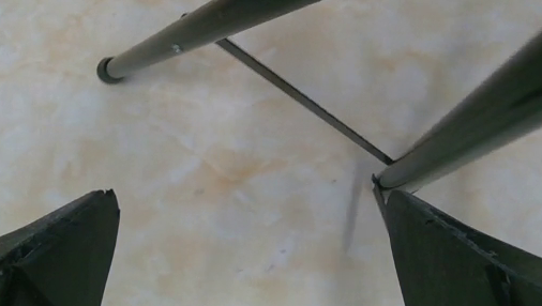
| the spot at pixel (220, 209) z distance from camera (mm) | 301 |
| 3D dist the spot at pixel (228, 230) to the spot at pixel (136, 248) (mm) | 60 |
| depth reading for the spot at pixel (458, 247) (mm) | 98 |
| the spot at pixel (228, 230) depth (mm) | 298 |
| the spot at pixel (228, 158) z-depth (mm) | 308 |
